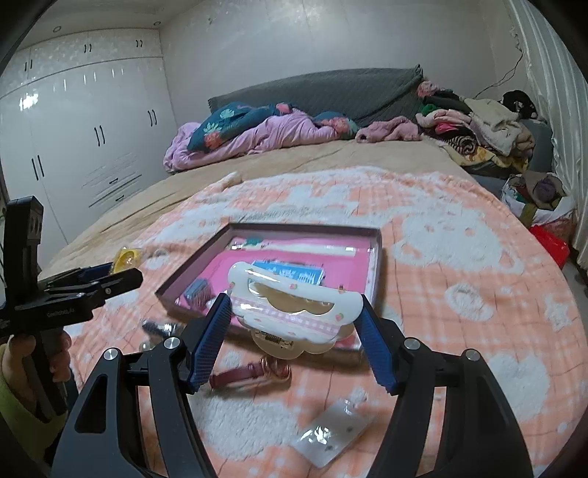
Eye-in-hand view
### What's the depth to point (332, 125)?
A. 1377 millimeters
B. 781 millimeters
A.

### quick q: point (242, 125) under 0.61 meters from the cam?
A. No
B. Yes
A.

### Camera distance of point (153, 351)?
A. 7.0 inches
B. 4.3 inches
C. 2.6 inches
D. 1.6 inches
C.

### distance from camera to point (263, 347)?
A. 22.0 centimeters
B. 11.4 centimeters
B.

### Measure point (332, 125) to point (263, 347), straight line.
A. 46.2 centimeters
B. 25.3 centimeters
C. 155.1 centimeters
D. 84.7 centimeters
C.

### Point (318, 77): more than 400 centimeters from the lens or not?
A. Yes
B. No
B.

